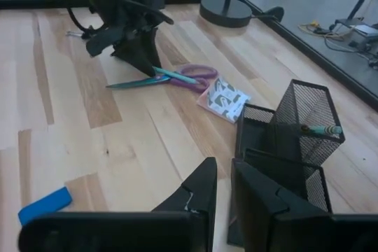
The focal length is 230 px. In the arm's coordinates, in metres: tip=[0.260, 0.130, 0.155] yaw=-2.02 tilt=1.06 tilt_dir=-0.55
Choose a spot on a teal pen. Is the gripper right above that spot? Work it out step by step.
Teal pen: at (321, 129)
Spot straight below the gripper: (182, 247)
Offset right in the picture ≈ 0.127 m
Offset up in the picture ≈ 0.093 m
Picture right, in the arm's axes = (cos(yaw), sin(yaw)) = (cos(-2.02), sin(-2.02)) = (-0.434, -0.901)
Picture up, in the arm's axes = (-sin(yaw), cos(yaw)) = (0.901, -0.434)
Move = offset right × picture right + offset up × picture up = 0.127 × (-0.434, -0.901) + 0.093 × (0.901, -0.434) = (0.029, -0.155) m
New position = tip + move = (0.260, 0.130) + (0.029, -0.155) = (0.289, -0.025) m
Distance to move = √(0.029² + (-0.155)²) = 0.158 m
Lined up (within 0.02 m)? 0.158 ≥ 0.02, so no
